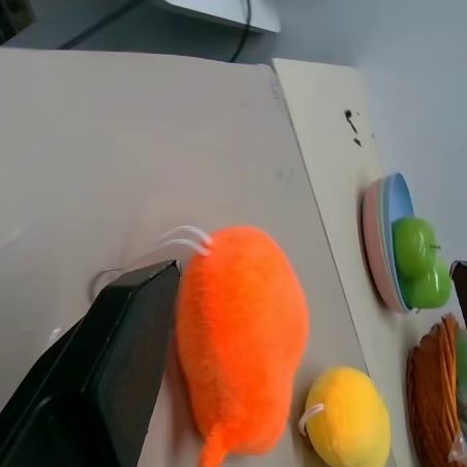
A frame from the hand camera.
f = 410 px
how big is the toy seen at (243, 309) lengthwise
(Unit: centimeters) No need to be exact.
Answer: It comes to about 10 centimeters.
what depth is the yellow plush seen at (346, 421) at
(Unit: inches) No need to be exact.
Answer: Looks like 10 inches.
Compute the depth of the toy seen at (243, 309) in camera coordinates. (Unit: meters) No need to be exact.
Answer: It's roughly 0.16 meters from the lens.
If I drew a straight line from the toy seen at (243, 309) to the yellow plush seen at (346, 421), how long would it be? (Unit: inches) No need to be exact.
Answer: Around 5 inches.
